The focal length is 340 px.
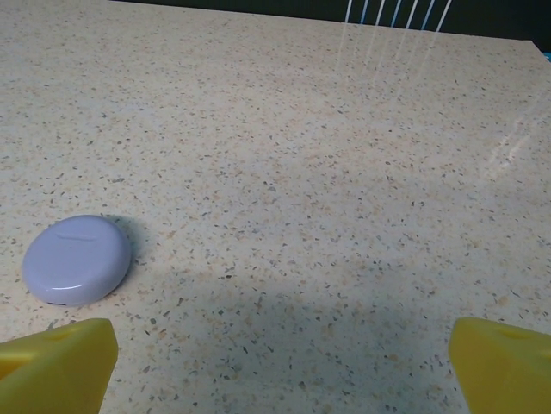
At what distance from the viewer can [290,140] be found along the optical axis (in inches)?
10.18

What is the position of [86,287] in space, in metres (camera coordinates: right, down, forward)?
(-0.089, 0.036, 0.156)

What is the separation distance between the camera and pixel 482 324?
3.25 inches

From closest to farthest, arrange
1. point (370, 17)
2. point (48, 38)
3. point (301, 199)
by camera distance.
point (301, 199) → point (48, 38) → point (370, 17)

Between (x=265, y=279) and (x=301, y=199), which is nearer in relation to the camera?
(x=265, y=279)

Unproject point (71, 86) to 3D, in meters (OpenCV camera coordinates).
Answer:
(-0.175, -0.105, 0.285)

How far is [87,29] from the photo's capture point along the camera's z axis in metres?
0.35

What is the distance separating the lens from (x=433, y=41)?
1.263 feet

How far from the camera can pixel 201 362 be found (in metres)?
0.15

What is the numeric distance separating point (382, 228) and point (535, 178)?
138mm

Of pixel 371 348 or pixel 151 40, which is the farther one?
pixel 151 40

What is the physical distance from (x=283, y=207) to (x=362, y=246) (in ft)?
0.18

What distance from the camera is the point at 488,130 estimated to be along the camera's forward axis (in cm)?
28.4

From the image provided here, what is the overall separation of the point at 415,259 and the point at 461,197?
2.67 inches

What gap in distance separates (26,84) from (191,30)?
170mm

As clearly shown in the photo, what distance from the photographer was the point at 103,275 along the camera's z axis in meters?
0.16

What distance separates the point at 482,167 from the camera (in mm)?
253
